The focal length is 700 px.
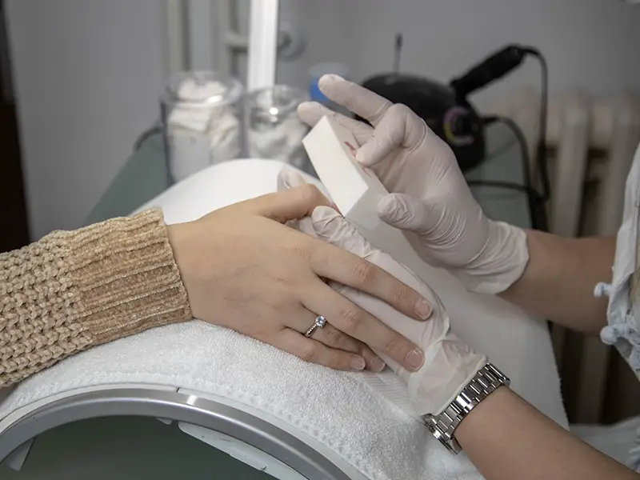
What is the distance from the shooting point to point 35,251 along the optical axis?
622 millimetres

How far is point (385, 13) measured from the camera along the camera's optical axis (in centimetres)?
140

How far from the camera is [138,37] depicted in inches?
59.4

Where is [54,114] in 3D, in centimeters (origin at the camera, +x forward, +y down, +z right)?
(159, -29, -61)

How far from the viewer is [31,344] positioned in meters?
0.61

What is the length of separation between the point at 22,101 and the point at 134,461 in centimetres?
118

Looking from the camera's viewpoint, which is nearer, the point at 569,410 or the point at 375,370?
the point at 375,370

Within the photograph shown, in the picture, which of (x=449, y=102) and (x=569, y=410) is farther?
(x=569, y=410)

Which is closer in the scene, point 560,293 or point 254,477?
point 254,477

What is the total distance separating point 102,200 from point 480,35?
2.63ft

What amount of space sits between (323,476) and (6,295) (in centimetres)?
31

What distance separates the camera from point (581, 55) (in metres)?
1.38

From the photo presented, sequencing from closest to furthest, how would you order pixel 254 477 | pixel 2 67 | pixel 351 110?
1. pixel 254 477
2. pixel 351 110
3. pixel 2 67

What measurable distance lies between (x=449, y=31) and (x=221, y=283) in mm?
945

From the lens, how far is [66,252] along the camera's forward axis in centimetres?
62

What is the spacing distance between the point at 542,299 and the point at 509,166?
422 mm

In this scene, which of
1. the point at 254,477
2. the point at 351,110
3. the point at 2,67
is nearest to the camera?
the point at 254,477

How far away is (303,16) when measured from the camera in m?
1.41

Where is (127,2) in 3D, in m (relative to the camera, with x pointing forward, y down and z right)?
(1.47, -0.50, -0.41)

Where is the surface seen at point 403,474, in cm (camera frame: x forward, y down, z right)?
(60, 20, 7)

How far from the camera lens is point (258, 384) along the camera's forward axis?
567mm

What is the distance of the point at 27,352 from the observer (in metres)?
0.61

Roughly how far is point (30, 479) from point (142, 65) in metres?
1.08
